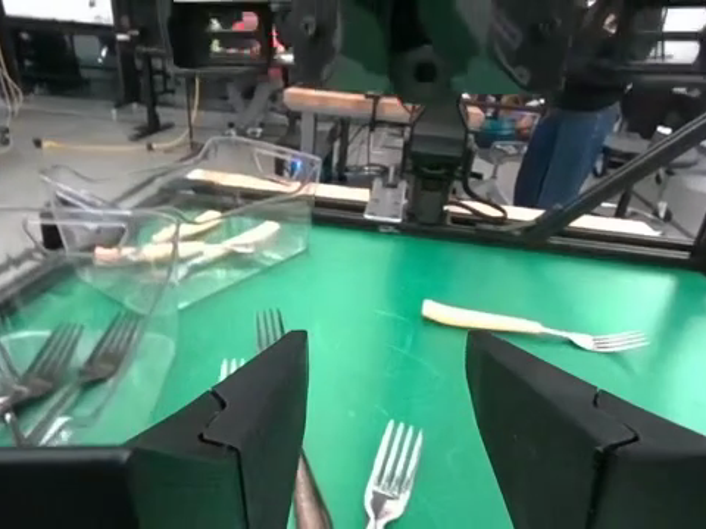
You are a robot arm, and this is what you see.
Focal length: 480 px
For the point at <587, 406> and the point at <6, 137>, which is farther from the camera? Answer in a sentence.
Comparing the point at <587, 406> with the point at <6, 137>, the object at greater depth is the point at <6, 137>.
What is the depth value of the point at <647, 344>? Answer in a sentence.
The picture puts the point at <647, 344> at a depth of 1.4ft.
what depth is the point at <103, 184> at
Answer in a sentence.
From the viewpoint of this photo, the point at <103, 184> is 9.5ft away.
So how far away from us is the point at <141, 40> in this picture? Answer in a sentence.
The depth of the point at <141, 40> is 11.1ft.
